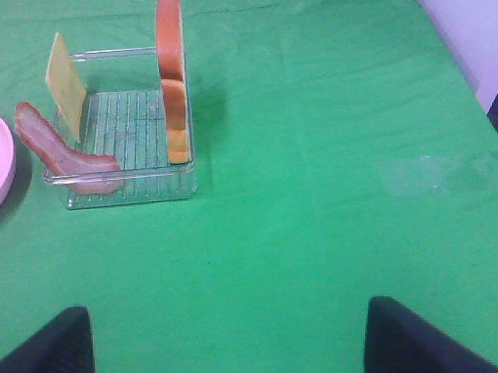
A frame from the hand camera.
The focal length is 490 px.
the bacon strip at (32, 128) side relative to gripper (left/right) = left
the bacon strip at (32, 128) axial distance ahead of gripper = 313 millimetres
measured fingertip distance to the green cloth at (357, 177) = 380 millimetres
